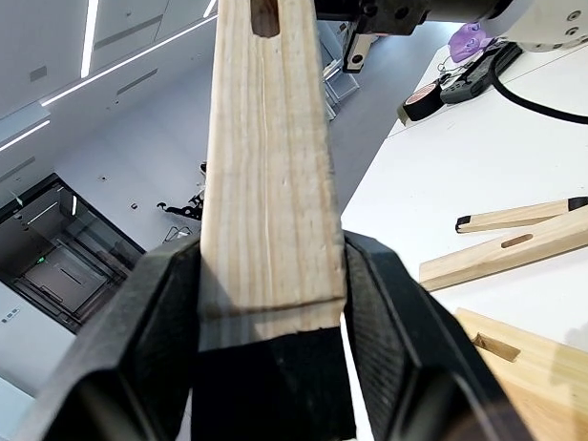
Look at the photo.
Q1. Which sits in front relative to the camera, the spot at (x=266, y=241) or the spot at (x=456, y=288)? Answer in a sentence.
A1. Comparing the spot at (x=266, y=241) and the spot at (x=456, y=288), the smaller distance from the camera belongs to the spot at (x=266, y=241).

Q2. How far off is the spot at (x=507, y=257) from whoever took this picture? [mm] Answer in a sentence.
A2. Along the camera's viewing axis, the spot at (x=507, y=257) is 317 mm out.

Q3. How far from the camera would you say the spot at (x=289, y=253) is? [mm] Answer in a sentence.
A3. Measured from the camera, the spot at (x=289, y=253) is 82 mm away.

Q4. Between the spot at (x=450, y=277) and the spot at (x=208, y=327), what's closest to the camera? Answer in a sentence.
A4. Measured from the camera, the closer of the spot at (x=450, y=277) and the spot at (x=208, y=327) is the spot at (x=208, y=327).

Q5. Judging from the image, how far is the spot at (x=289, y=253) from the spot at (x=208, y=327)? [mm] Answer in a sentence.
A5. The vector from the spot at (x=289, y=253) to the spot at (x=208, y=327) has a length of 29 mm.

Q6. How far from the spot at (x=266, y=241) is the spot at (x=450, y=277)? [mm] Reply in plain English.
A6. Straight-line distance, the spot at (x=450, y=277) to the spot at (x=266, y=241): 345 mm.

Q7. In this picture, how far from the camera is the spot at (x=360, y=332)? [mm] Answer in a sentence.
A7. The camera is separated from the spot at (x=360, y=332) by 73 mm.

